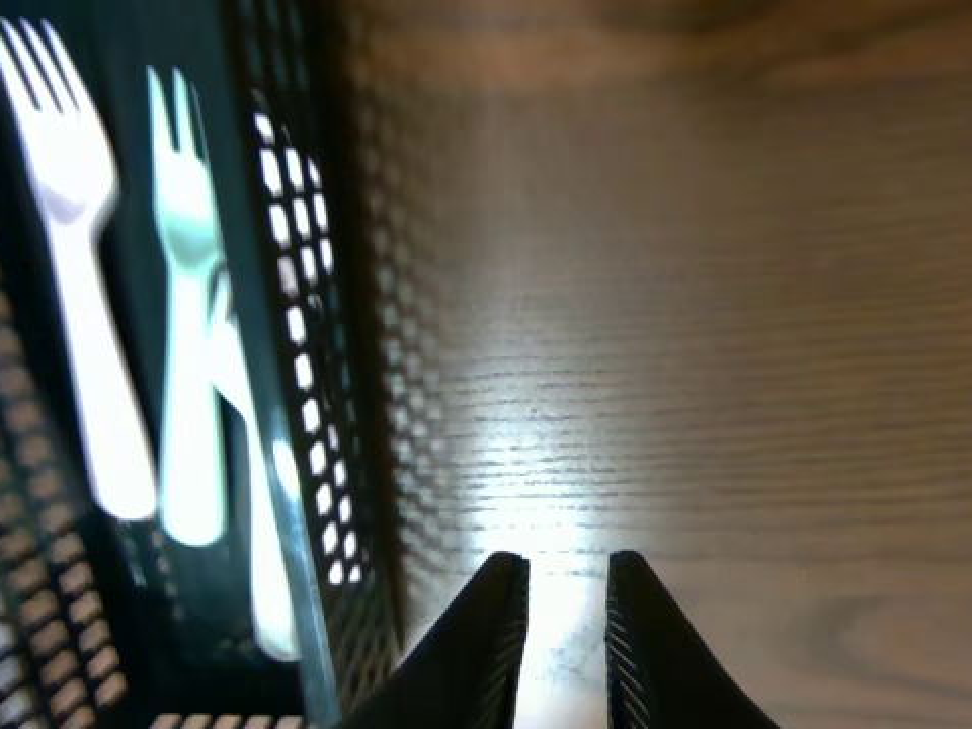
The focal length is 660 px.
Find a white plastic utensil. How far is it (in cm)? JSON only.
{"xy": [193, 482], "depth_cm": 23.5}
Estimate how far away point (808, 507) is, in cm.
23.2
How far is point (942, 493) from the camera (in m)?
0.227
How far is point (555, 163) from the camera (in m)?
0.200
